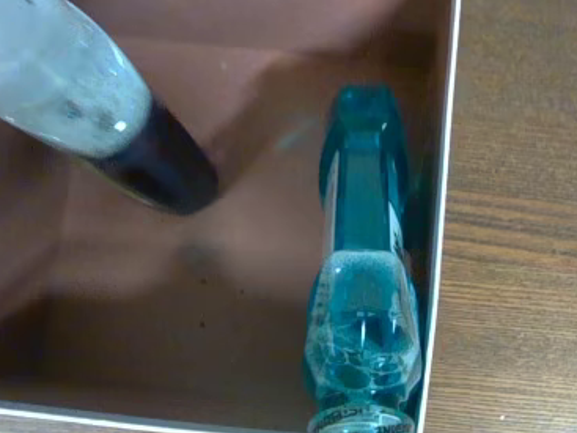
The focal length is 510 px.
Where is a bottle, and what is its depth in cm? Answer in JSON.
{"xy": [29, 57], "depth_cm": 15.6}
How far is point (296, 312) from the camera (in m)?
0.270
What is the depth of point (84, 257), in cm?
27.2
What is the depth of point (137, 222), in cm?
27.4
